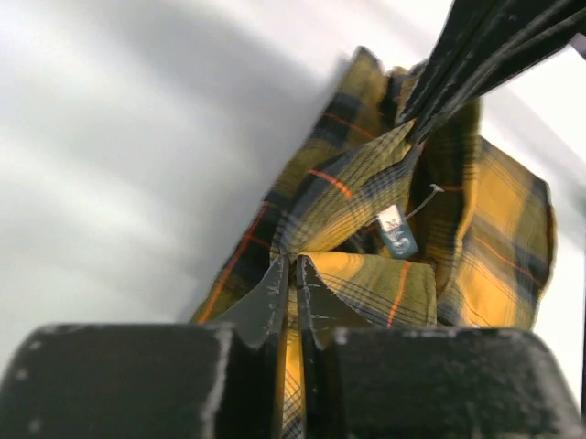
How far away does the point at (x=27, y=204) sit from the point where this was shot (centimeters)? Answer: 17.8
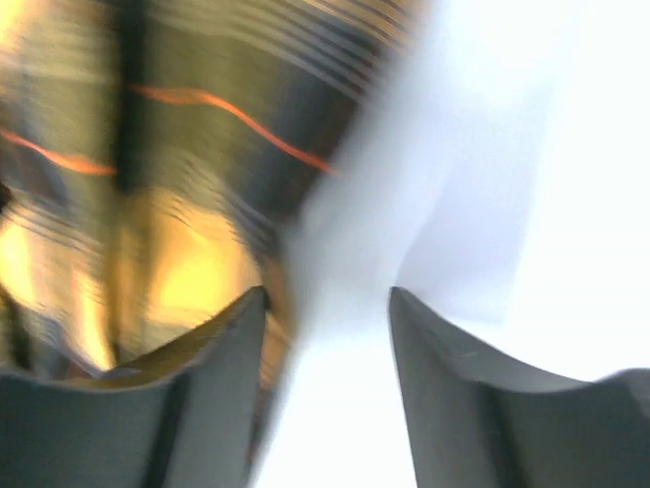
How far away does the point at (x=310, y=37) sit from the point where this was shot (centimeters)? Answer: 13.7
